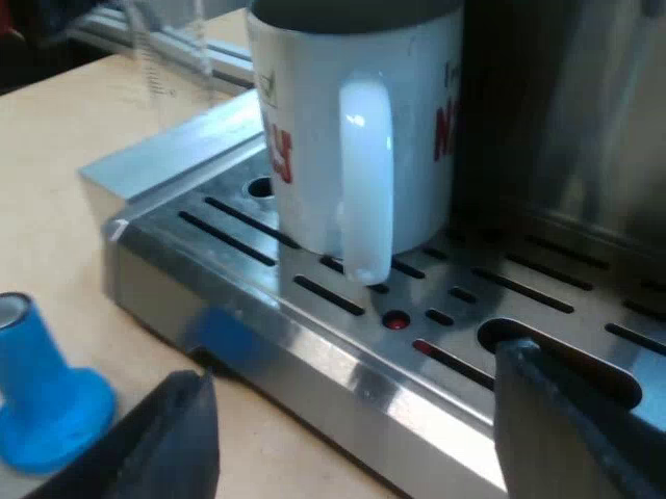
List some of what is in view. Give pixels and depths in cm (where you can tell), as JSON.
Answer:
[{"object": "clear measuring glass", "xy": [167, 52]}, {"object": "dark espresso machine", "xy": [583, 114], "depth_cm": 24.9}, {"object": "blue plastic tamper", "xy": [42, 395], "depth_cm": 25.2}, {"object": "white loop handle", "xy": [367, 178], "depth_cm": 19.9}]

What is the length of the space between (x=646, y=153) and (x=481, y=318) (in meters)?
0.088

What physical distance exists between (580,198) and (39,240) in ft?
1.031

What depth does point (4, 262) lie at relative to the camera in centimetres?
38.0

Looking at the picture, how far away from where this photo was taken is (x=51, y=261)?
378 millimetres

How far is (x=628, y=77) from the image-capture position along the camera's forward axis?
0.230 metres

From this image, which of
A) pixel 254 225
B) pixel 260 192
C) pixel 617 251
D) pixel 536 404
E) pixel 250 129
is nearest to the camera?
pixel 536 404

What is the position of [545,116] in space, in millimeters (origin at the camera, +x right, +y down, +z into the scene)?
(83, -59, 260)

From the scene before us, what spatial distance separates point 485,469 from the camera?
190mm

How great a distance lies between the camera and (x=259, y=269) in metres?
0.267

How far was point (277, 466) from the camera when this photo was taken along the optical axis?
256mm

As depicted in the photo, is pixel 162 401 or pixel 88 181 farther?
pixel 88 181

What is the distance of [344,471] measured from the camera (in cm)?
25.3

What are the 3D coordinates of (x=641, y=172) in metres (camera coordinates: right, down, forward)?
(0.114, -0.034, 0.245)

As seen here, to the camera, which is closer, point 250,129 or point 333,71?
point 333,71

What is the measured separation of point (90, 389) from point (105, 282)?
0.066 metres

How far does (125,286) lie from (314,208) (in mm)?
113

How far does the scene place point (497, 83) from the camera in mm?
266
